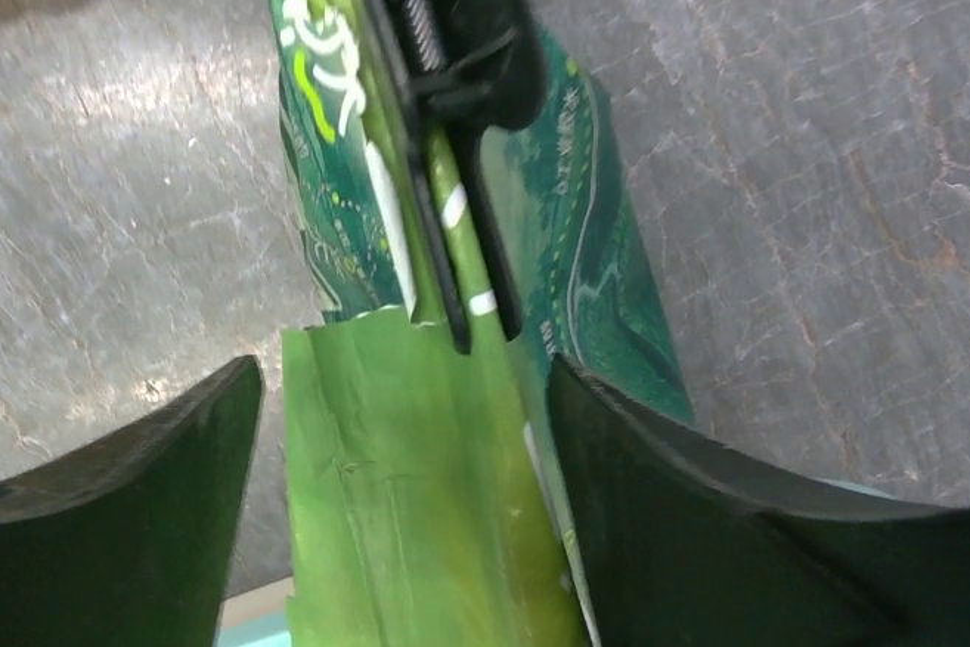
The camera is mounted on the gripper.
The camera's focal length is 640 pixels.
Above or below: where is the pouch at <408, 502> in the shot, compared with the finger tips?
below
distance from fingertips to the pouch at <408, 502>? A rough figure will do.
33 millimeters
